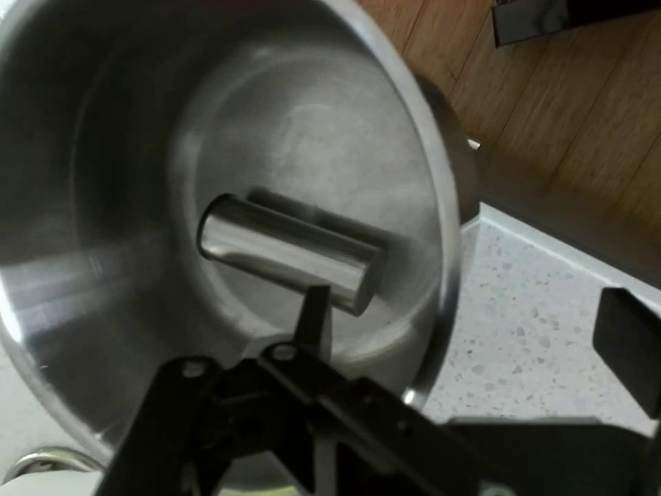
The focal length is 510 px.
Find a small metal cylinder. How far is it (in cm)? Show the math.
Location: (255, 238)
Edge pixels: (278, 283), (302, 221)
Span in pixels = sqrt((302 - 278)^2 + (283 - 221)^2) = 66 px
Physical span: about 2.9 cm
Distance = focal length * physical span / span in pixels = 510 * 2.9 / 66 = 22.4 cm
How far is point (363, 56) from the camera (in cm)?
21.4
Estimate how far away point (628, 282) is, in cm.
21.1
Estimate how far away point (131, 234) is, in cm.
23.4
